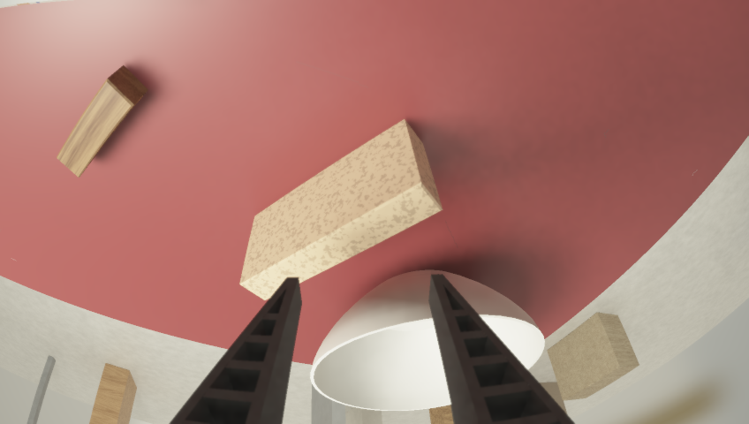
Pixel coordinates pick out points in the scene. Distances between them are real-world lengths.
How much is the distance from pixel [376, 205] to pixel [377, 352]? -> Around 18 centimetres.
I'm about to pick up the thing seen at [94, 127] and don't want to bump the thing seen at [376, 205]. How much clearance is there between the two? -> Around 9 centimetres.
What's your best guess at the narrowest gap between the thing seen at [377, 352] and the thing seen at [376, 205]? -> Around 4 centimetres.
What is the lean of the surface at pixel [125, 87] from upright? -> Around 0 degrees.
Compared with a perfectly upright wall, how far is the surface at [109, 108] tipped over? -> Around 90 degrees.
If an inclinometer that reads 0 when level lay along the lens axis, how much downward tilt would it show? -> Around 47 degrees.
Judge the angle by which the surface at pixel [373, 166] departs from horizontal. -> Around 90 degrees.
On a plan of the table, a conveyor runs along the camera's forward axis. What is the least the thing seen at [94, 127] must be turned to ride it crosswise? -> Around 33 degrees.
